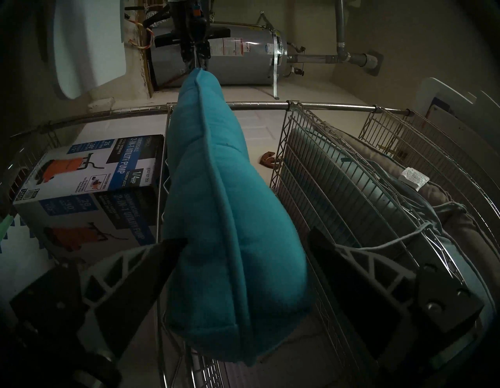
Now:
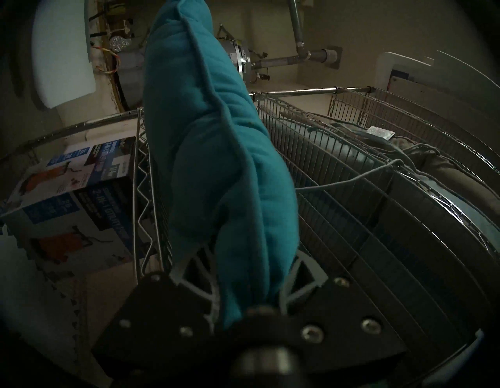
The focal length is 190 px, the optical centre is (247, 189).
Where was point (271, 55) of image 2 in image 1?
[309, 51]
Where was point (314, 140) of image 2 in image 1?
[346, 171]
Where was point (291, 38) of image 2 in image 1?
[333, 37]
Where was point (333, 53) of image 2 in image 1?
[374, 59]
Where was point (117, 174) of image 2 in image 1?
[140, 183]
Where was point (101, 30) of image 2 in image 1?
[138, 4]
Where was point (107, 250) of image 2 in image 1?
[121, 246]
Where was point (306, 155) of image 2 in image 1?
[333, 182]
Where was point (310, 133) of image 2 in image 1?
[343, 162]
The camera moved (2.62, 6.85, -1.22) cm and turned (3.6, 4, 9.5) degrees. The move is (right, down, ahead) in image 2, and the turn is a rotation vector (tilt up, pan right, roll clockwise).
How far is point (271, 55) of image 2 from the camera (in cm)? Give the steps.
Match in image 1: (309, 51)
Lens distortion: too large to triangulate
Estimated depth ≈ 258.0 cm
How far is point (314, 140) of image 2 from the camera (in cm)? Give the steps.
Match in image 1: (346, 171)
Lens distortion: small
Corrected for the turn = (346, 171) rotated by (-3.6, -4, -9.5) degrees = (326, 169)
Disparity in y = 169 - 140 = 29 px
Pixels from centre = 169 - 189 = -20 px
Depth = (focal length * move down - pixels from centre * move ahead) / disparity = (190 * 6.85 - (-20) * (-1.22)) / 29 = (1301.5 - 24.4) / 29 = 1277.1 / 29 = 44.0 cm
